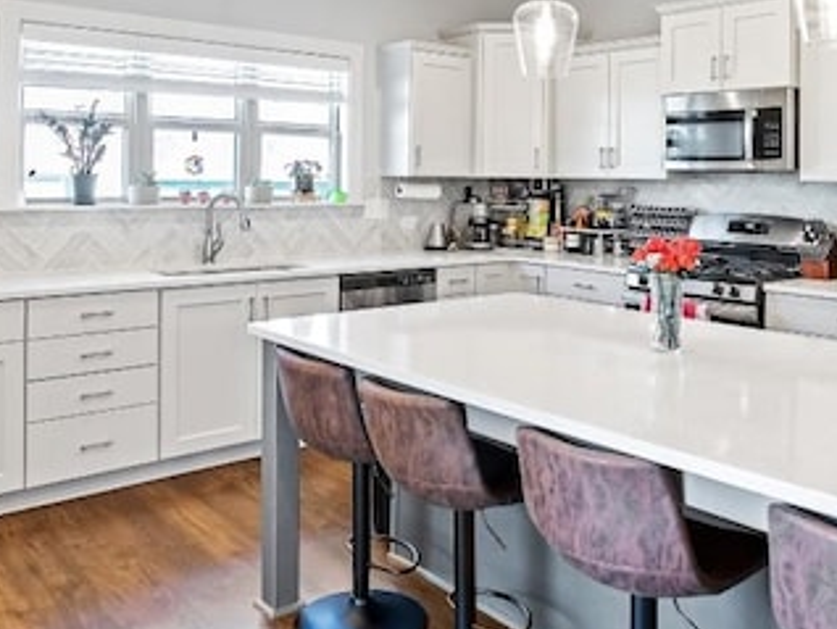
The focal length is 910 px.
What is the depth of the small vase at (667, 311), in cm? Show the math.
Opposite edges: (664, 271), (667, 351)
Real size ≈ 22.4 cm
Apparent size = √((667 − 664)² + (351 − 271)²) = 80 px
Distance from the camera = focal length × real size / apparent size = 910 × 22.4 / 80 = 254.8 cm
